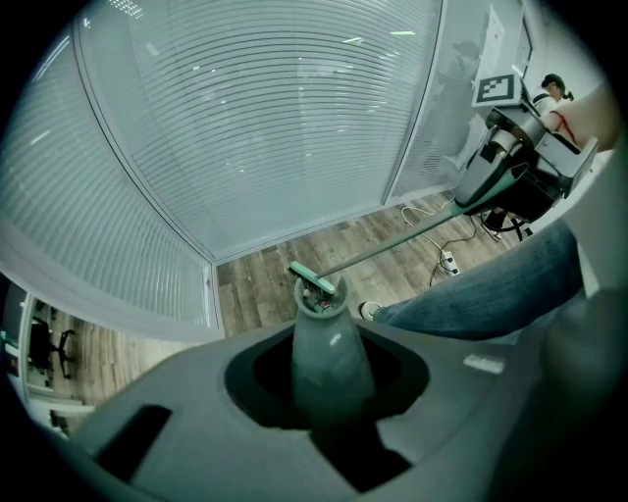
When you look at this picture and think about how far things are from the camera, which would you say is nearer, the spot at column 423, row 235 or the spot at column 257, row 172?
The spot at column 257, row 172

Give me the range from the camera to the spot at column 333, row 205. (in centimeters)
Approximately 89.3 centimeters

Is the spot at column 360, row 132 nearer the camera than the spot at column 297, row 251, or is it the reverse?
The spot at column 360, row 132

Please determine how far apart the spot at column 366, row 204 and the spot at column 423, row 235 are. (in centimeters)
Approximately 48.3 centimeters

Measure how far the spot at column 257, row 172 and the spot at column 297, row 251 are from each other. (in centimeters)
Approximately 48.8 centimeters

